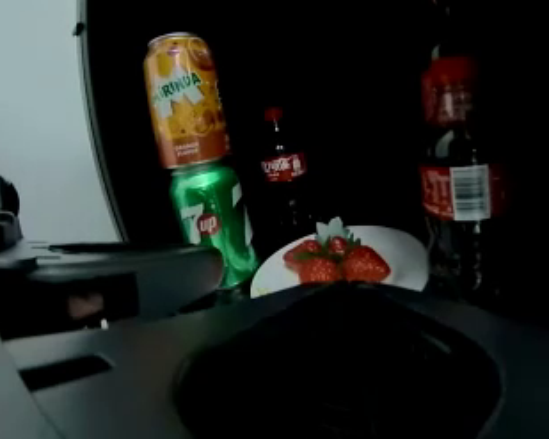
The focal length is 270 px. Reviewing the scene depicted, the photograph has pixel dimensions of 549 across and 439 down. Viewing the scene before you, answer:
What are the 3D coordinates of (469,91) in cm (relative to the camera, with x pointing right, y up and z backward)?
(10.4, 6.7, -10.8)

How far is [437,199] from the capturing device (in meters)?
0.129

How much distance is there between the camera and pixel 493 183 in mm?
106

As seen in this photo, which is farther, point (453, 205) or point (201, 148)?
point (201, 148)

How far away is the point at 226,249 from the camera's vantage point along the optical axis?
24.5 centimetres

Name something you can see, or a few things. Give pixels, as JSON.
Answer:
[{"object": "plate", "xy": [395, 247]}]

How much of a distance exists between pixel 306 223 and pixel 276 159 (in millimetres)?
92

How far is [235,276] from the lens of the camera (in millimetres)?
255

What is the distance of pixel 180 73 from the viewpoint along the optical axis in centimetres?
19.6

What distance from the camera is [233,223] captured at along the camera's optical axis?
0.243 meters

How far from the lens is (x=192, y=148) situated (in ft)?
0.703

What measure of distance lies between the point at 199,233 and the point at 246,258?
0.157 feet

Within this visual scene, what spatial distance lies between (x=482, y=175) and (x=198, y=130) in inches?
7.96

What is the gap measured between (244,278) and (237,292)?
1.5cm

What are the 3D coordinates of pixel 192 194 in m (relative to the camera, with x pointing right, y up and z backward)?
(-0.068, 0.019, -0.228)

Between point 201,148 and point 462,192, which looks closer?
point 462,192

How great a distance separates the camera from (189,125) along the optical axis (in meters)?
0.208
